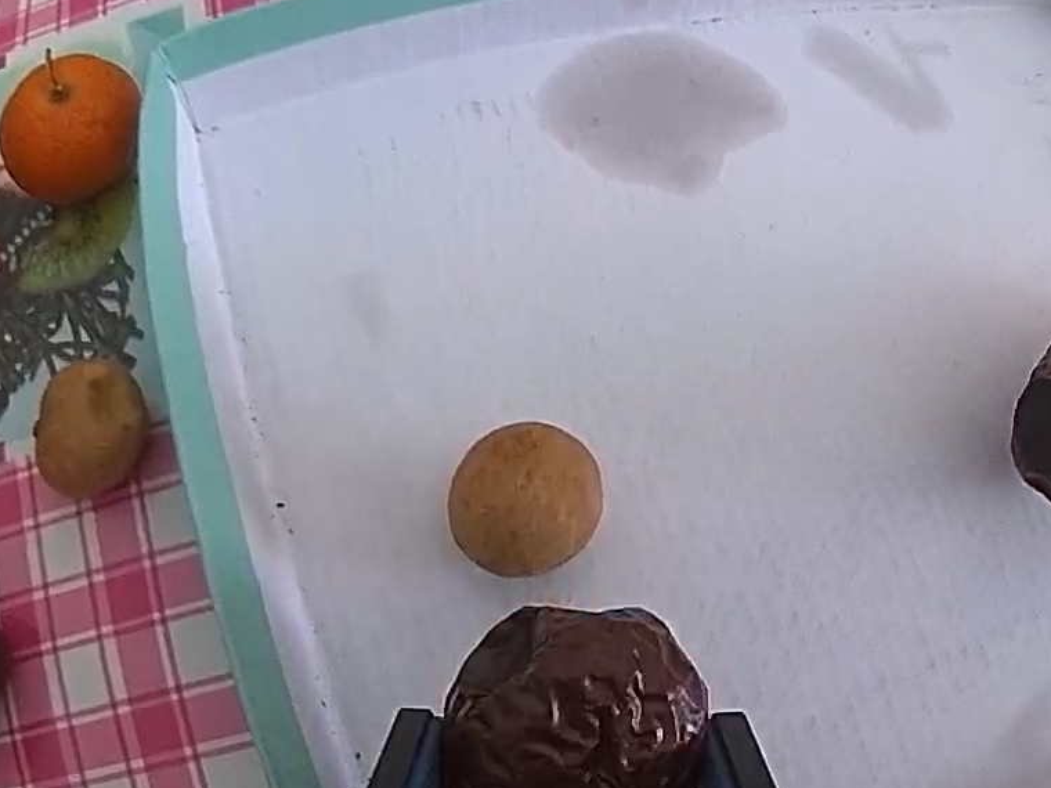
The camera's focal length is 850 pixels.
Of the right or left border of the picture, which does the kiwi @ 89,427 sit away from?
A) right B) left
A)
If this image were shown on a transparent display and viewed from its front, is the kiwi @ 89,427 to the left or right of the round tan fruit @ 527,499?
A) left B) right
A)
